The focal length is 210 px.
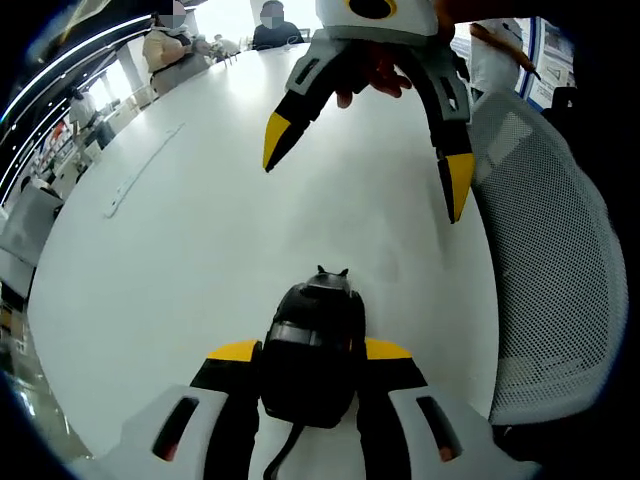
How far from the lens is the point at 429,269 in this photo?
0.602 feet

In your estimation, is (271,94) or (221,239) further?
(271,94)

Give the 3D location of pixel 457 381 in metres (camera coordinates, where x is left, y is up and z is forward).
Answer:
(-0.127, -0.123, 0.128)

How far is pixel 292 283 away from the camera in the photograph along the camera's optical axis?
186mm

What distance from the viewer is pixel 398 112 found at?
0.336 meters

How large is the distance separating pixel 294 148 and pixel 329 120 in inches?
3.92

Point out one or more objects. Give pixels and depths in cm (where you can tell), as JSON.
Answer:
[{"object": "tape measure", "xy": [312, 350], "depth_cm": 7.5}, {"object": "grey mesh chair", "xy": [540, 251]}]

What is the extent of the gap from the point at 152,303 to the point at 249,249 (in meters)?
0.132

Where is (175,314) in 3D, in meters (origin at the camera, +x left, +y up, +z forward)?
(0.141, -0.070, 0.170)

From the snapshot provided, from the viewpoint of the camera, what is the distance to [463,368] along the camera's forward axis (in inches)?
5.26

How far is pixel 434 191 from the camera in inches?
9.03

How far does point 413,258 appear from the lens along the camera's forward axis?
190 mm

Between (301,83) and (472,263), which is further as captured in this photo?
(472,263)

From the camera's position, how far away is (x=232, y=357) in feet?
0.274

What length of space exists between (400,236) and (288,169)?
159mm

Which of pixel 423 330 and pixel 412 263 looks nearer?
pixel 423 330

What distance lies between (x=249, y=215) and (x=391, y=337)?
0.616 ft

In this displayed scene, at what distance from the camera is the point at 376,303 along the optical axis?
172mm
